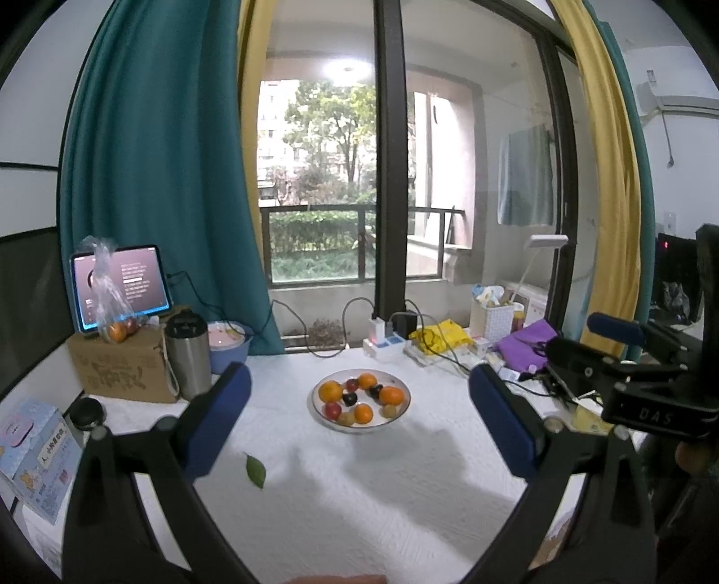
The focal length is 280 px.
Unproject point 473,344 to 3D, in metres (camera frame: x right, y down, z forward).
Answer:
(0.296, 0.138, 0.642)

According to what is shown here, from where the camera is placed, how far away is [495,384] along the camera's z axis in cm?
8.6

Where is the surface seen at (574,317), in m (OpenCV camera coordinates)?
(1.086, 0.139, 1.052)

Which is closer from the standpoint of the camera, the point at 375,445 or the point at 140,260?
the point at 375,445

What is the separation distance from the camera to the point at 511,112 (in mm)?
743

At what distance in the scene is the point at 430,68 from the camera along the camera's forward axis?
62.3 centimetres

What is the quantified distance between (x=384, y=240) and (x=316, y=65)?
0.552 meters

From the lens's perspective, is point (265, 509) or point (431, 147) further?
point (431, 147)

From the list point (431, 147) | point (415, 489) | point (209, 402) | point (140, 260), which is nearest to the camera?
point (209, 402)

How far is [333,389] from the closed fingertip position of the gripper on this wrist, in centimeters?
36.8

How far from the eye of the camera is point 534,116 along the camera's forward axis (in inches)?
30.65

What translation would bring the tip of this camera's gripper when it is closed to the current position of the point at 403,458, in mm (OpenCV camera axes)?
(70, 218, 221)

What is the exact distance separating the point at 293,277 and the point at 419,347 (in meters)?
0.385

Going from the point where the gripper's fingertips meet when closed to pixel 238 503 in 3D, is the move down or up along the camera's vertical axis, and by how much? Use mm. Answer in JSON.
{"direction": "down", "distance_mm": 243}

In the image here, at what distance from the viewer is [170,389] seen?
1.317 feet

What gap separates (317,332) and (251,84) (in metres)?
0.664

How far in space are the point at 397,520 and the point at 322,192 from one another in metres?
0.724

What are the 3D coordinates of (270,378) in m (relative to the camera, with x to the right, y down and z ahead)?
(-0.186, 0.193, 0.555)

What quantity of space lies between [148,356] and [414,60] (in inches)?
39.55

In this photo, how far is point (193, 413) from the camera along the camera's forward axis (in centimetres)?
6.9

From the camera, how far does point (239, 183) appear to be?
46.4 centimetres

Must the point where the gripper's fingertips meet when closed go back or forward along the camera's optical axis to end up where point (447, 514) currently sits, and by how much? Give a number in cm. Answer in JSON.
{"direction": "forward", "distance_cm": 11.6}

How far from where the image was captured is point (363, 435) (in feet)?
1.324

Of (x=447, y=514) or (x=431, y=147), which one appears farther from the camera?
(x=431, y=147)

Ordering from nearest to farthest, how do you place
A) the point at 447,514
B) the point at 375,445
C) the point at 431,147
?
the point at 447,514 → the point at 375,445 → the point at 431,147

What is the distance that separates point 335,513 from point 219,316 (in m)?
0.540

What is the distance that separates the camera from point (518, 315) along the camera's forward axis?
66.1 centimetres
